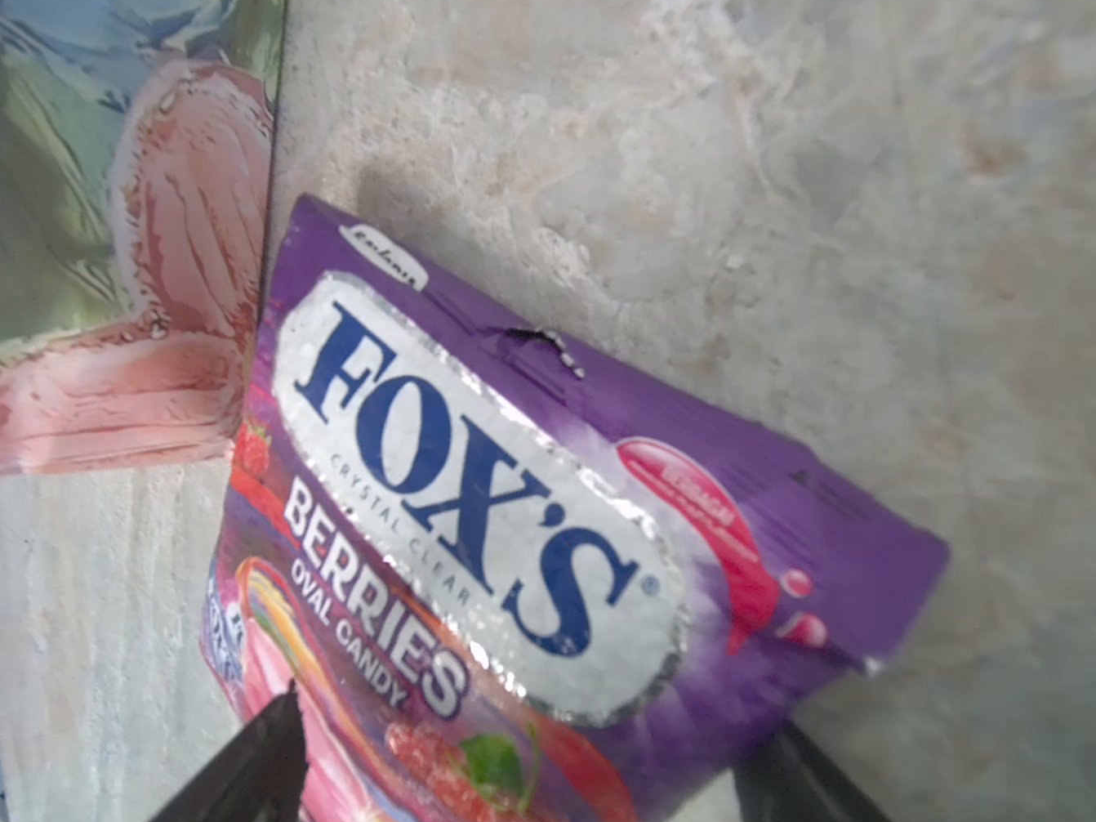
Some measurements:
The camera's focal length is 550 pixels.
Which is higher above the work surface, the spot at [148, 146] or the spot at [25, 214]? spot at [25, 214]
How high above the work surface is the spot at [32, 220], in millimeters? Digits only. 62
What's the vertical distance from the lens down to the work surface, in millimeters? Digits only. 98
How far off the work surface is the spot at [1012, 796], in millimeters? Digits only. 0
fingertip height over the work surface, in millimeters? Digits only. 25
